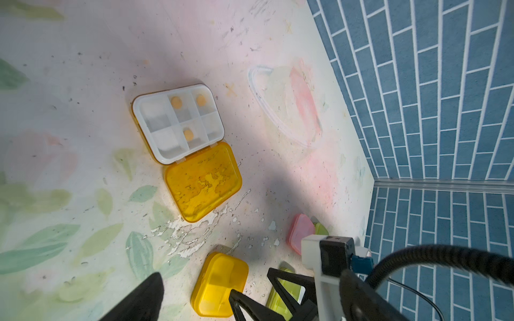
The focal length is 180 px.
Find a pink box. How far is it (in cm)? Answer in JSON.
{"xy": [302, 228], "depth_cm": 37.9}
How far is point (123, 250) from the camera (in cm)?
18.0
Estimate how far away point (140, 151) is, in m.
0.190
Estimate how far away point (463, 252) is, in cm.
7.5
